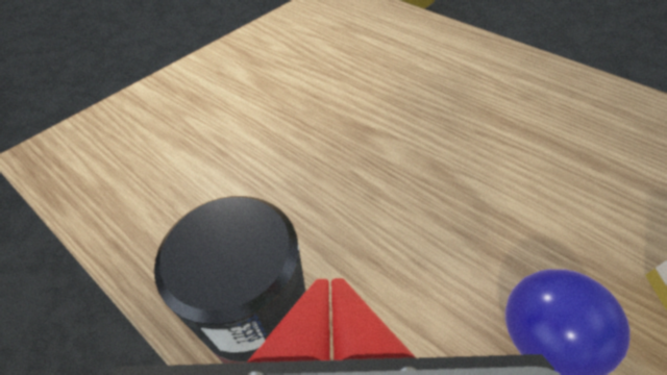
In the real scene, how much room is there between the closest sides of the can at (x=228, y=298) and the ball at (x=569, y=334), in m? about 0.129 m
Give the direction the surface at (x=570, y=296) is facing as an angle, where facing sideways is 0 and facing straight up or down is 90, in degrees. about 71°
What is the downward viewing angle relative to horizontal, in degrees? about 52°
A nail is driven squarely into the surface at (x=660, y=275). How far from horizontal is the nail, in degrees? about 0°
